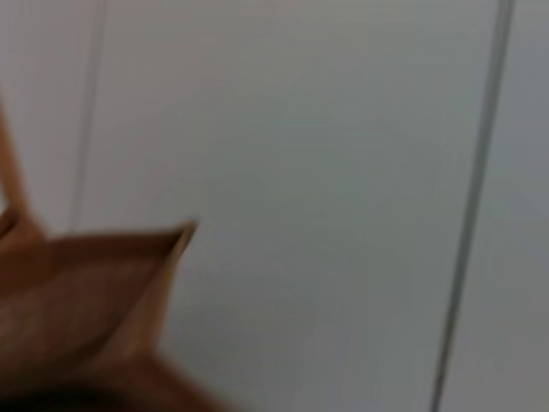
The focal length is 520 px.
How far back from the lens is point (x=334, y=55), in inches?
15.9
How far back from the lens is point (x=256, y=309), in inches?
17.5
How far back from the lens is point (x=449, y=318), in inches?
14.0
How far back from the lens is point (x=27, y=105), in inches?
24.5
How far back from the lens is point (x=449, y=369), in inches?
14.0
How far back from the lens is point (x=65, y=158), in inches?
22.9
